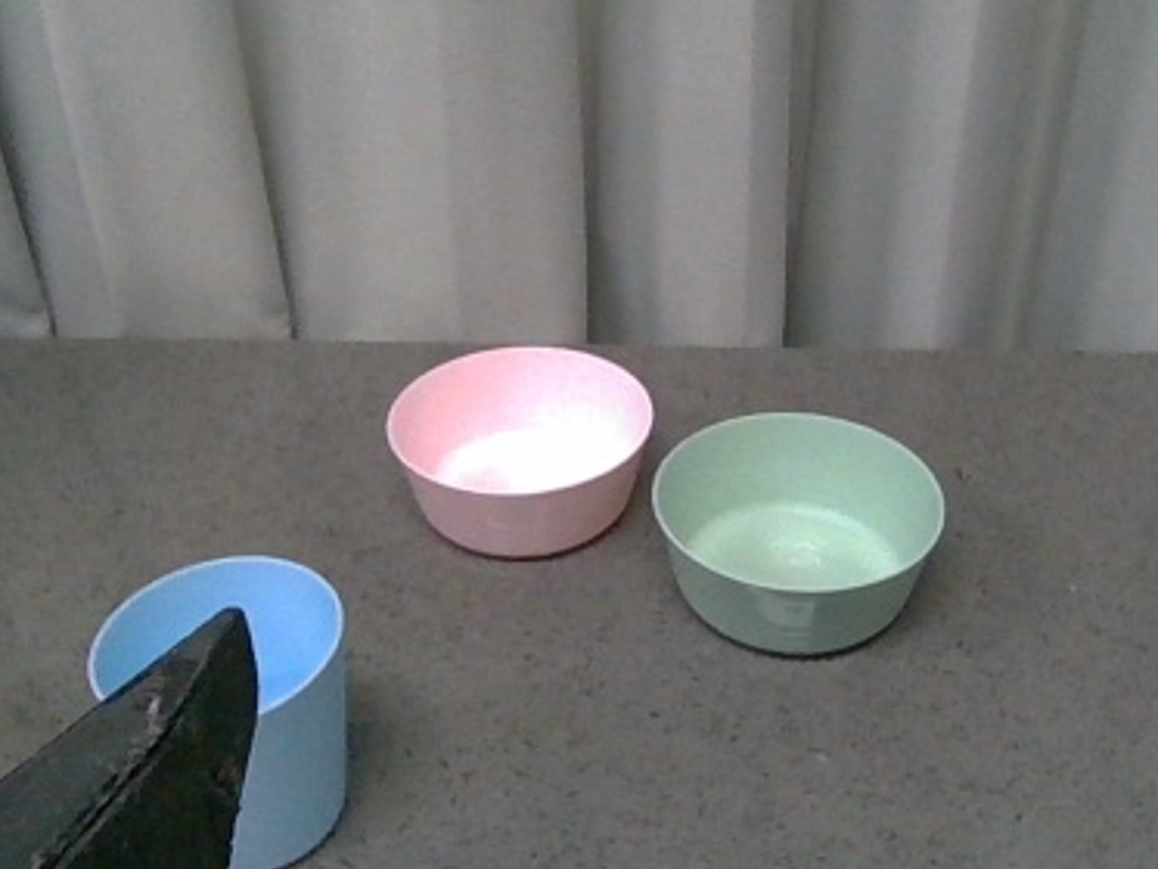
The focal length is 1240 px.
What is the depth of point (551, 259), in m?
0.695
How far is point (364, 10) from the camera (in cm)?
61.9
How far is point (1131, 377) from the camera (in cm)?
68.5
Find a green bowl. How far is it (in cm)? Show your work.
Location: (799, 519)
Opposite edges: (665, 533), (939, 533)
Size in pixels = 939 − 665 = 274 px
Actual size ≈ 11.5 cm
Distance = focal length × actual size / size in pixels = 1240 × 11.5 / 274 = 52.0 cm
